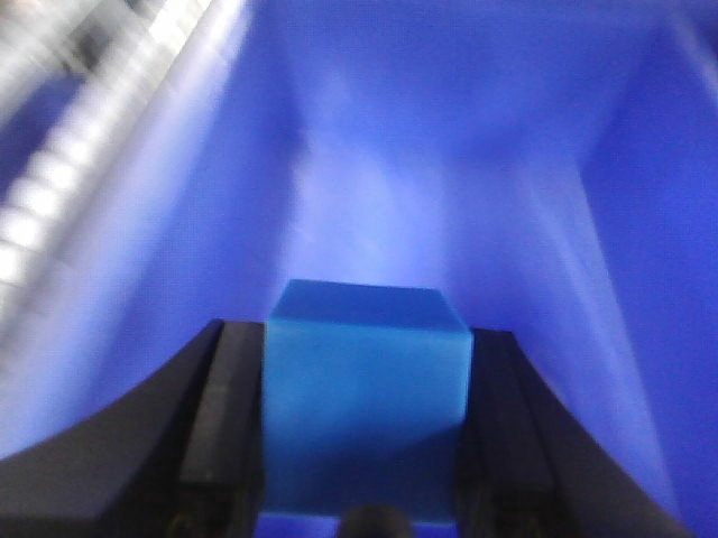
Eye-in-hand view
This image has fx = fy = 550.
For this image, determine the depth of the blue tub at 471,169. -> 54.9 centimeters.
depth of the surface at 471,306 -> 44.1 centimeters.
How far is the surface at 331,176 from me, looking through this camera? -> 53.2 centimeters.
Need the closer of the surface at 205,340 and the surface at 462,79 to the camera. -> The surface at 205,340.
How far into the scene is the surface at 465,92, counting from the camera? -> 50.1 centimeters.
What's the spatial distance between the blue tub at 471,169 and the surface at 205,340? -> 47.8 centimeters.
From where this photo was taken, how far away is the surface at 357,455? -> 9.8 centimeters.
